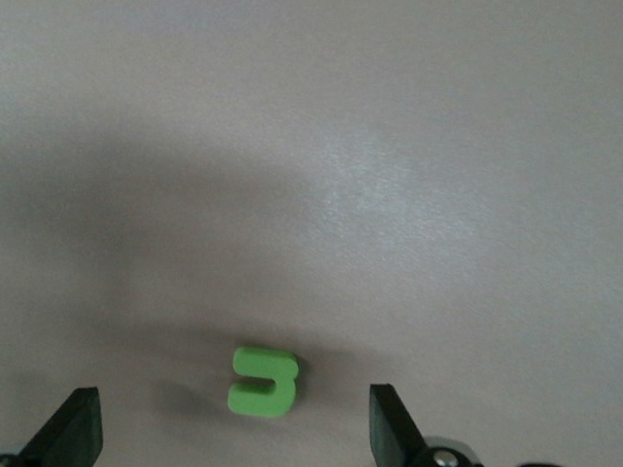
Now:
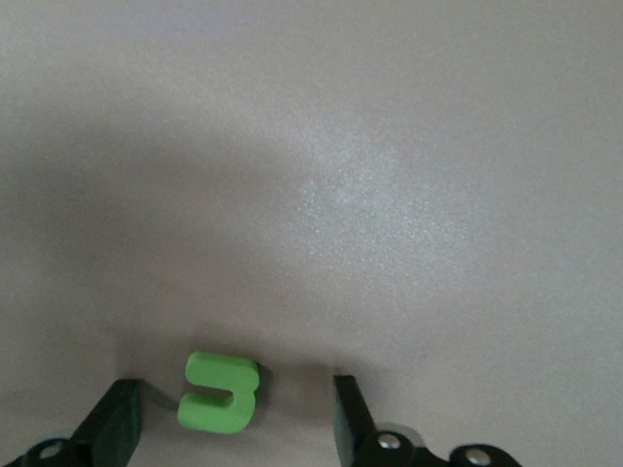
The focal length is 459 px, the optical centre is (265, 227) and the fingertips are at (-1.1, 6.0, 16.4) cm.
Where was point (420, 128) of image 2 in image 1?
[428, 139]
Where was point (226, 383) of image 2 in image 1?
[268, 372]
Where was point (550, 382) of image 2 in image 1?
[561, 361]
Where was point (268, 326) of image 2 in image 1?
[303, 321]
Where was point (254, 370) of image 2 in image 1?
[293, 361]
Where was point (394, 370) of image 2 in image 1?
[417, 357]
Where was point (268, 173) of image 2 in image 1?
[295, 186]
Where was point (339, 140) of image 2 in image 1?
[357, 154]
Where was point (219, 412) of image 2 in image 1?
[263, 398]
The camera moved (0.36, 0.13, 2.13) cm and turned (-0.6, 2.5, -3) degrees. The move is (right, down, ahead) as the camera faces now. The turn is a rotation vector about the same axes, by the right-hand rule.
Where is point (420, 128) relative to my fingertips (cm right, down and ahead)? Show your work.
Match in image 1: (428, 139)
Lens distortion: small
Corrected for the turn = (428, 139) rotated by (0.6, -2.5, 3) degrees = (410, 143)
Disparity in y = 143 - 128 = 15 px
Pixels from centre = 143 - 227 = -84 px
Depth = (focal length * move down - pixels from centre * move ahead) / disparity = (459 * 0.13 - (-84) * 2.13) / 15 = (59.67 - (-178.92)) / 15 = 238.59 / 15 = 15.9 cm
Right of the camera = (x - centre x) * depth / focal length = (420 - 265) * 15.9 / 459 = 5.4 cm
Down from the camera = (y - centre y) * depth / focal length = (128 - 227) * 15.9 / 459 = -3.4 cm
Offset = (right, down, depth) - fingertips = (5.4, -3.4, 15.9) - (-1.1, 6.0, 16.4) = (6.5, -9.4, -0.5) cm
If I closed now, would that point be between the fingertips? no
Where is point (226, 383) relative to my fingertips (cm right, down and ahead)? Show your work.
Match in image 1: (268, 372)
Lens distortion: small
Corrected for the turn = (268, 372) rotated by (0.6, -2.5, 3) degrees = (241, 366)
Disparity in y = 366 - 383 = -17 px
Pixels from centre = 366 - 227 = 139 px
Depth = (focal length * move down - pixels from centre * move ahead) / disparity = (459 * 0.13 - 139 * 2.13) / (-17) = (59.67 - 296.07) / (-17) = -236.4 / (-17) = 13.9 cm
Right of the camera = (x - centre x) * depth / focal length = (226 - 265) * 13.9 / 459 = -1.2 cm
Down from the camera = (y - centre y) * depth / focal length = (383 - 227) * 13.9 / 459 = 4.7 cm
Offset = (right, down, depth) - fingertips = (-1.2, 4.7, 13.9) - (-1.1, 6.0, 16.4) = (-0.1, -1.3, -2.5) cm
If I closed now, would that point be between the fingertips? maybe
